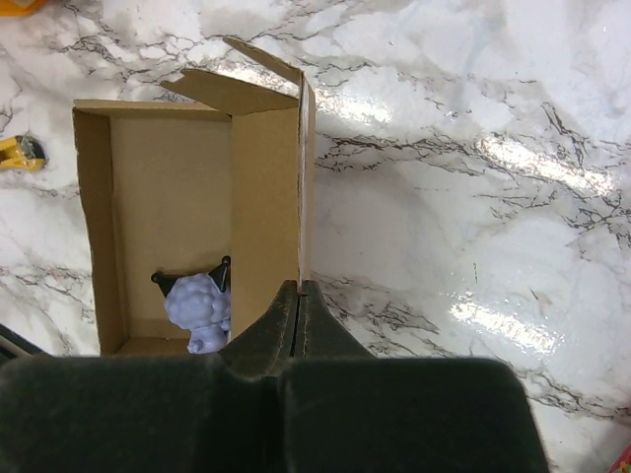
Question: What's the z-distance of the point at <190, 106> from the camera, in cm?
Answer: 23.4 cm.

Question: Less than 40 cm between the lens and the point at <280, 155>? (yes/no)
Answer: Yes.

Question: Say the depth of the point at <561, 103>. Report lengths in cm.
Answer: 21.7 cm.

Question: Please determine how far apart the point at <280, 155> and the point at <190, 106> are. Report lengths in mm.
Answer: 77 mm.

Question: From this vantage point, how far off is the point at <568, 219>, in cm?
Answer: 22.7 cm.

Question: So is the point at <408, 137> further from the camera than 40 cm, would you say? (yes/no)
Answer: No.

